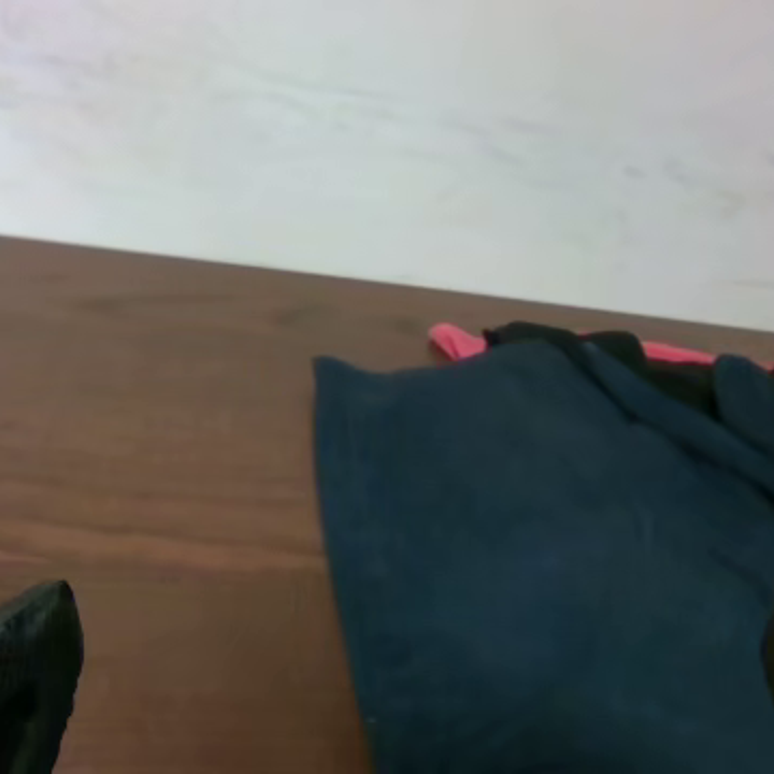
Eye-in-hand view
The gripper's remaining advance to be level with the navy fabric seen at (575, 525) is 0.223 m.
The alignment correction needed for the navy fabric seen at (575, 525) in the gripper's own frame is 0.079 m to the right and 0.143 m down.
